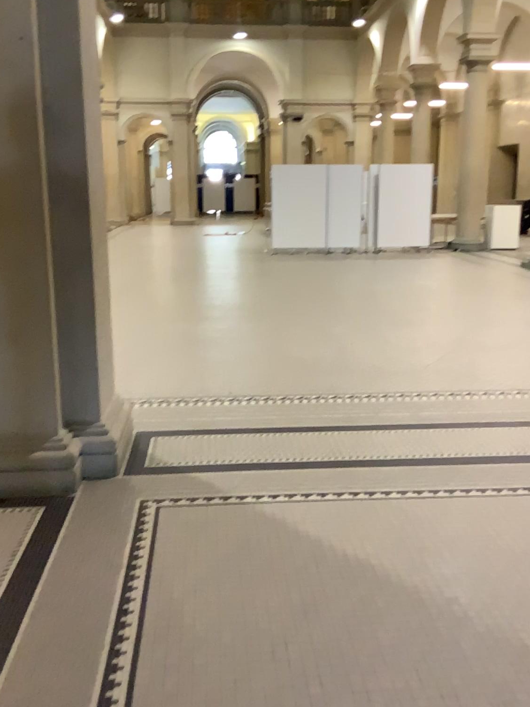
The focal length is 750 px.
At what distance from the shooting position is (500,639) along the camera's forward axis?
8.32ft

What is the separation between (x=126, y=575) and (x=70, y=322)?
145 centimetres

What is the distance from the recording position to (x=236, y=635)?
256 centimetres

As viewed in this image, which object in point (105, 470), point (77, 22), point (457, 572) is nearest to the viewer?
point (457, 572)

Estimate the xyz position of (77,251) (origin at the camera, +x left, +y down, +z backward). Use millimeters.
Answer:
(946, -514, -3770)

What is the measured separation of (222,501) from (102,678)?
1.37 meters

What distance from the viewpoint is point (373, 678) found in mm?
2334

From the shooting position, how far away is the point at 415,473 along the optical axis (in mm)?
3988

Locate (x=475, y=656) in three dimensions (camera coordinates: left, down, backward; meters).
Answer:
(-0.68, 0.98, -2.44)

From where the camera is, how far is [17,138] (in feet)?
11.3

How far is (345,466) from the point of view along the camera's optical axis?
4.09 m

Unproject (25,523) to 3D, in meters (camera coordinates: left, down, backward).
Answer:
(1.09, 0.77, -3.43)

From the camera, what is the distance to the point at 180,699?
2.25 meters

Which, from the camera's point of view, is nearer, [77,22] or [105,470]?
[77,22]

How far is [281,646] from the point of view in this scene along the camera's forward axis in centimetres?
250

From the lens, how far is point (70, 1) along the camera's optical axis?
3532mm

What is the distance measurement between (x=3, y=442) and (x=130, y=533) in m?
0.89

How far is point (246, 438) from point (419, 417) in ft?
3.82

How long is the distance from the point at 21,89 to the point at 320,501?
239 cm

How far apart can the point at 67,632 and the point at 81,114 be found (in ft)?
7.80

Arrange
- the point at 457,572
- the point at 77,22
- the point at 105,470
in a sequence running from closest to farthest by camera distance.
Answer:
1. the point at 457,572
2. the point at 77,22
3. the point at 105,470
